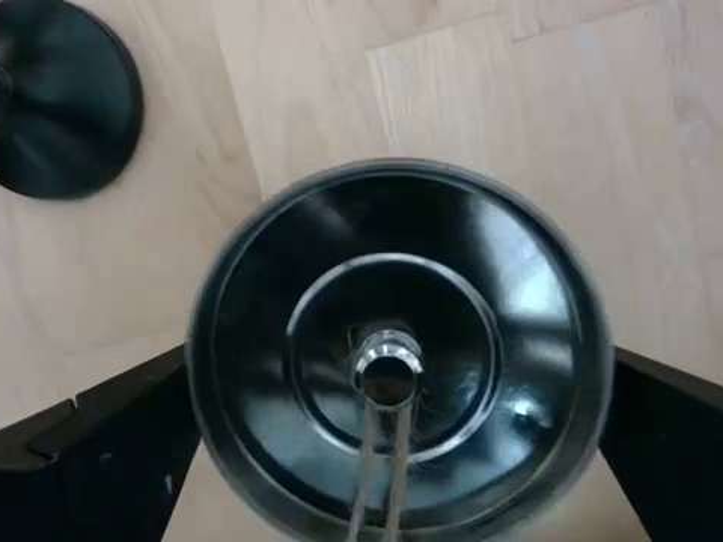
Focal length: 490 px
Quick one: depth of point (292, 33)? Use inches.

approximately 6.8 in

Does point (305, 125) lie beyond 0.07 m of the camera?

yes

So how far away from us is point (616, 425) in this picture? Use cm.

approximately 9.1 cm

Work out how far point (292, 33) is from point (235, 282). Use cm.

approximately 12.3 cm

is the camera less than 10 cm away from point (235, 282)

yes

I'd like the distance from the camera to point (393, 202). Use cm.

approximately 8.3 cm

